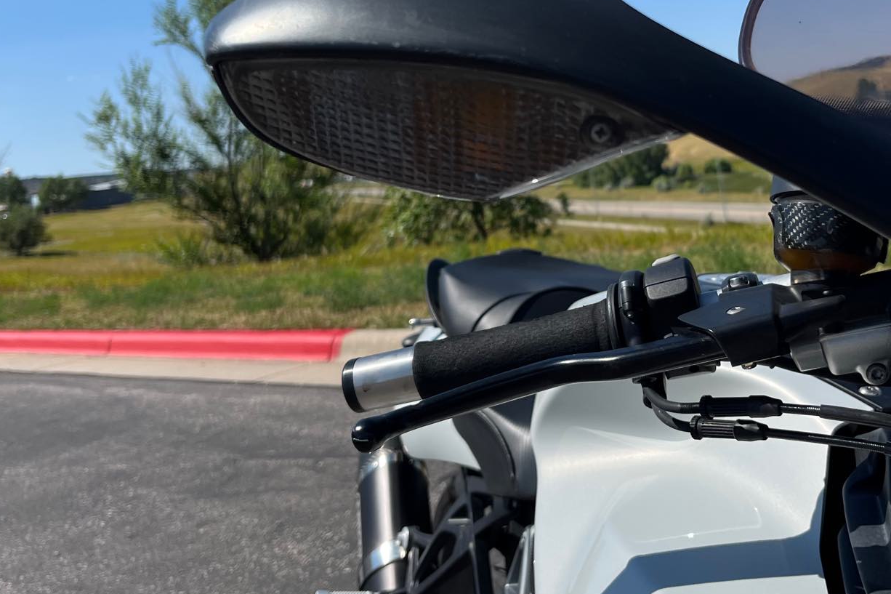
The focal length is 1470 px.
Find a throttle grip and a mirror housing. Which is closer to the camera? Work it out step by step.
Throttle grip: pixel (470, 358), depth ~ 63.6 cm
Mirror housing: pixel (583, 99), depth ~ 47.4 cm
Comparison: 47.4 < 63.6
Closer to the camera: mirror housing
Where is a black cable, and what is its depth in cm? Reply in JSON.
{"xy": [849, 416], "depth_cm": 62.5}
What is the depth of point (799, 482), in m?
0.765
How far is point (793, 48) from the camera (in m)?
0.702
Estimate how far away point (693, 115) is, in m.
0.469
